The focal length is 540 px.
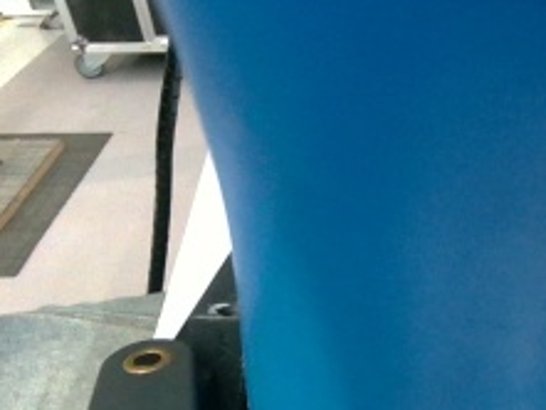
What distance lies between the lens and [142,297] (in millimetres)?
391

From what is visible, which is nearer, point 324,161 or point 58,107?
point 324,161

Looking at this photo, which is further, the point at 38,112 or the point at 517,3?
the point at 38,112

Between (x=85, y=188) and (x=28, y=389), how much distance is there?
1244 mm

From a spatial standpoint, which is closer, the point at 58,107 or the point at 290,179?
the point at 290,179

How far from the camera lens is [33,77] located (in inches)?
83.43

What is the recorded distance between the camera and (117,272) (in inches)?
48.40

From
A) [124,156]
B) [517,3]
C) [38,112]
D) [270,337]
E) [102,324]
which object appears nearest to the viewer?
[517,3]

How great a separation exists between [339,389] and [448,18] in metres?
0.039

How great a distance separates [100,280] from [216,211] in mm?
996

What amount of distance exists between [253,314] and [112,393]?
0.077 feet

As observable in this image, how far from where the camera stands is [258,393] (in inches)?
2.71

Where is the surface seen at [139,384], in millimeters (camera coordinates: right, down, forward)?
(-17, 24, 73)

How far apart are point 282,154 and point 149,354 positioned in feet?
0.156

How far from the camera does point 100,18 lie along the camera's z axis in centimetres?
188.6

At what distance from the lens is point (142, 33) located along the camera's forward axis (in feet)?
6.183

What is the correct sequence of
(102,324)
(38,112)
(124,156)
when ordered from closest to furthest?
(102,324) → (124,156) → (38,112)

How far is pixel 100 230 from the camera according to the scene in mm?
1357

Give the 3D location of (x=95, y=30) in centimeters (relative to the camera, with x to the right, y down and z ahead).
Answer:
(-57.0, -57.0, 191.7)

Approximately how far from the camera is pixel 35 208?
4.801 ft

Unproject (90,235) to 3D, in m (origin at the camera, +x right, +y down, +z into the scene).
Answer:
(-0.419, 0.075, 1.344)

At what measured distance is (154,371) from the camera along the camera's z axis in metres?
0.076

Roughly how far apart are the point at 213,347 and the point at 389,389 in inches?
1.45
